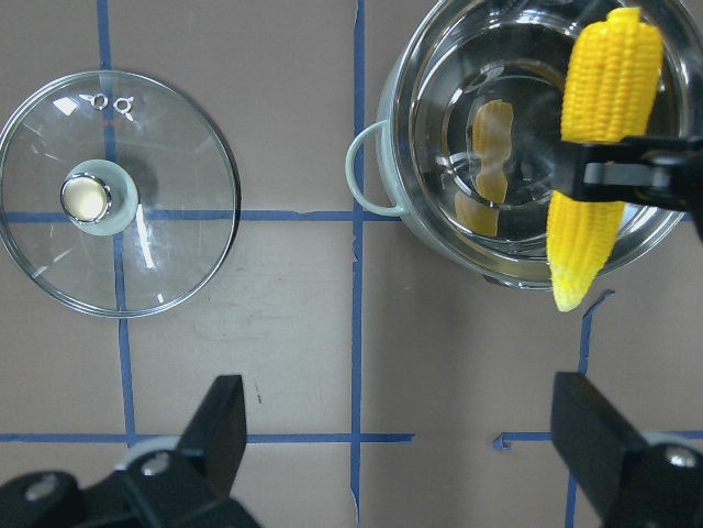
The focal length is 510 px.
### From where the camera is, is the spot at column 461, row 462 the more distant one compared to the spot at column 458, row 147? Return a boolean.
True

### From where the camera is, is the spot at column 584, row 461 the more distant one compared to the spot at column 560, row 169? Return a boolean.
False

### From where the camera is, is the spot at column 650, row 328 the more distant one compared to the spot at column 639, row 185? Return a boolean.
True

